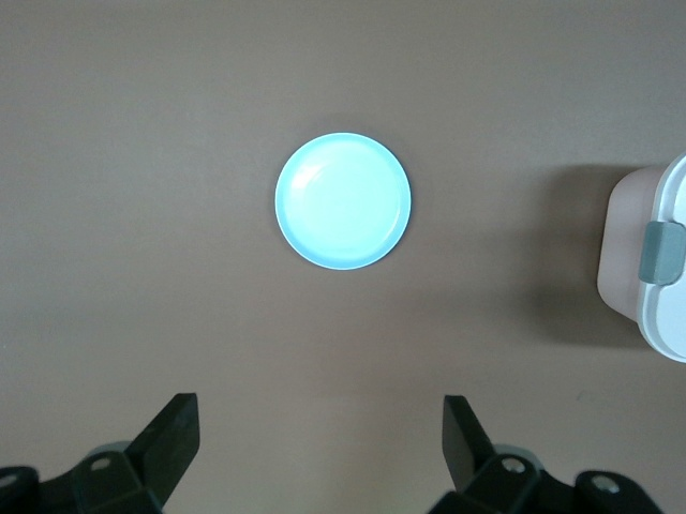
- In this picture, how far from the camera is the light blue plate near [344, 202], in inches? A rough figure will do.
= 23
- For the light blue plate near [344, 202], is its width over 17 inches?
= Nope.
